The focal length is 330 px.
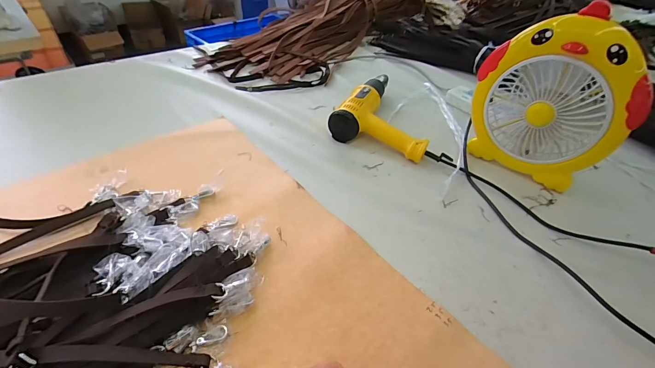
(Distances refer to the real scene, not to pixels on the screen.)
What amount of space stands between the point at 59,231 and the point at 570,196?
2.731ft

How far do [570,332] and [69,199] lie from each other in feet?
2.422

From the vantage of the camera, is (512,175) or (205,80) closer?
(512,175)

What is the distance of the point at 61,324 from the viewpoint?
369 mm

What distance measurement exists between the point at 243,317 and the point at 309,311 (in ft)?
0.262

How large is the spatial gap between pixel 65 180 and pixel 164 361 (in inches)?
16.08

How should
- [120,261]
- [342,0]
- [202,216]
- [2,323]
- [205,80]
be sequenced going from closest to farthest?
[2,323]
[120,261]
[202,216]
[205,80]
[342,0]

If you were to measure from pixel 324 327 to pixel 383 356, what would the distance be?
2.95 inches

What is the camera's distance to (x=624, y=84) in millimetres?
478

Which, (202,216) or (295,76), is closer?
(202,216)

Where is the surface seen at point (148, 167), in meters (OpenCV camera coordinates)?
(-0.326, -0.031, 0.605)

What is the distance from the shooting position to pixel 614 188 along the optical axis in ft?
2.071

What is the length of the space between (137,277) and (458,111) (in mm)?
727

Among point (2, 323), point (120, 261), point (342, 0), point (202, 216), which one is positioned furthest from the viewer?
point (342, 0)

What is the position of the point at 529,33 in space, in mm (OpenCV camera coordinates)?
(327, -243, 536)

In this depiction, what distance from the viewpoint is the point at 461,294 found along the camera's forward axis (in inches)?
17.46

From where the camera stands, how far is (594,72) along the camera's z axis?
1.604 feet

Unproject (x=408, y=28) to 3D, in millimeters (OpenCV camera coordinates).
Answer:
(272, -521, 1109)

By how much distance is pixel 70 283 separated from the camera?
390 millimetres

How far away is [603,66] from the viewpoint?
0.489 metres

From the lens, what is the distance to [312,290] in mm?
431

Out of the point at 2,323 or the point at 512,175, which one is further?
the point at 512,175

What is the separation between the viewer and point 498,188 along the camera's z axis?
598mm
